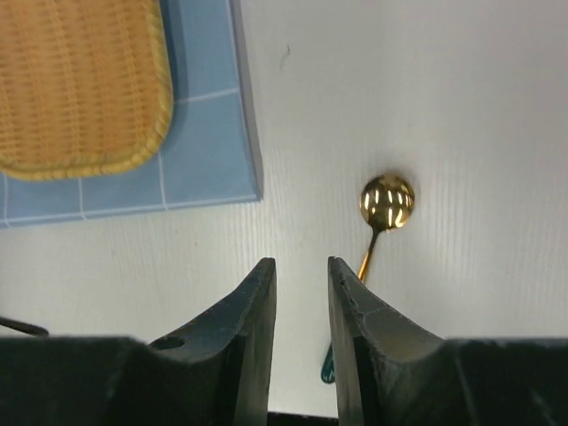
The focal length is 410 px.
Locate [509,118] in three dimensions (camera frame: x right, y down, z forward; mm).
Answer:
(157, -66, 275)

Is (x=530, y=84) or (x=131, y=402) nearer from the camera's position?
(x=131, y=402)

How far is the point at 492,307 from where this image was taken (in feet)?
0.993

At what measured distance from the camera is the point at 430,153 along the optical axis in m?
0.292

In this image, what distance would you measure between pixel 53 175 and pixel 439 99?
313mm

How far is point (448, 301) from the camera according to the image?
0.310 m

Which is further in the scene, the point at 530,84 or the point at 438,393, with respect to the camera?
the point at 530,84

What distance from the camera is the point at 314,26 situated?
0.296 meters

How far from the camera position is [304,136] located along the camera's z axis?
314 mm

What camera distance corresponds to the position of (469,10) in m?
0.268

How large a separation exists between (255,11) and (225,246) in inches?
7.30

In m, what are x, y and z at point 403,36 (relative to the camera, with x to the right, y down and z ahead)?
(0.084, -0.124, 0.282)

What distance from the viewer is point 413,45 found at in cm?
28.1

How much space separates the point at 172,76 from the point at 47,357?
0.322 m

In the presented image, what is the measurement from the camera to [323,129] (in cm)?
30.9

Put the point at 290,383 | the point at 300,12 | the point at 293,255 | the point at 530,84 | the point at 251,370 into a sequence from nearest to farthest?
1. the point at 251,370
2. the point at 530,84
3. the point at 300,12
4. the point at 293,255
5. the point at 290,383

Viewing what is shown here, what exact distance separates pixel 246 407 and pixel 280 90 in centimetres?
26.9

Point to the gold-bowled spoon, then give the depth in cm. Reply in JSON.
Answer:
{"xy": [384, 206], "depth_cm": 29.7}
